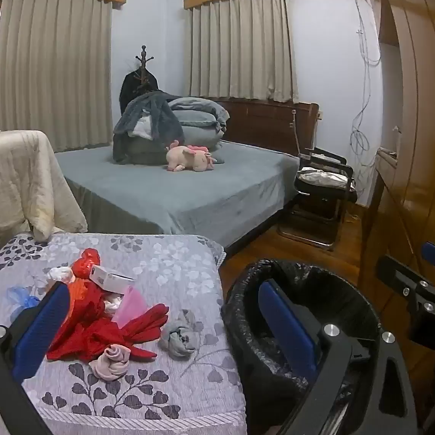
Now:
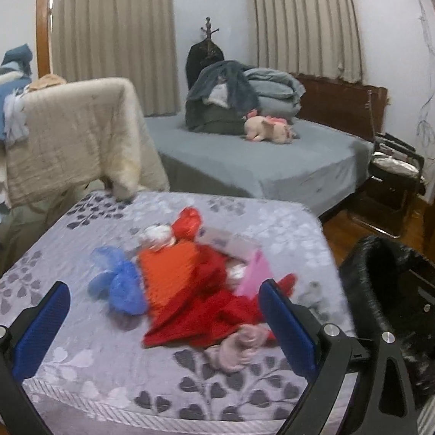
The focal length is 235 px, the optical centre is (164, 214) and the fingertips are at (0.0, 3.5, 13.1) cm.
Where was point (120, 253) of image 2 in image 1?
[27, 291]
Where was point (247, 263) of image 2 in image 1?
[123, 297]
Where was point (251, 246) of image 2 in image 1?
[125, 283]
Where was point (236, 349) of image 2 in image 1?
[107, 363]
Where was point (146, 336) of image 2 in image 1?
[48, 352]
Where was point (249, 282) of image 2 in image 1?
[123, 311]
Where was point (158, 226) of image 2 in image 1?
[59, 267]
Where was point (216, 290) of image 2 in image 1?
[96, 318]
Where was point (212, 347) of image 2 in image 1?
[93, 361]
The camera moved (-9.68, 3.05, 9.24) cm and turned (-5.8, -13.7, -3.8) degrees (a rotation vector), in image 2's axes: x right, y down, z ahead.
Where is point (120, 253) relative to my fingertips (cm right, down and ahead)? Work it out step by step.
Match in image 1: (27, 291)
Lens distortion: too large to triangulate
Estimated depth ~ 29.2 cm
Right of the camera ~ -5.6 cm
Down from the camera ~ 5.0 cm
Offset = (right, down, depth) - fingertips = (-5.6, 5.0, 29.2) - (0.0, 3.5, 13.1) = (-5.6, 1.5, 16.1) cm
Between the fingers? no
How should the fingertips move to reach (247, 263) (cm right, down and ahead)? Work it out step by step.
Match in image 1: (123, 297)
Lens distortion: too large to triangulate
Estimated depth ~ 29.4 cm
Right of the camera ~ 11.1 cm
Down from the camera ~ 6.5 cm
Offset = (right, down, depth) - fingertips = (11.1, 6.5, 29.4) - (0.0, 3.5, 13.1) = (11.1, 3.0, 16.3) cm
Between the fingers? no
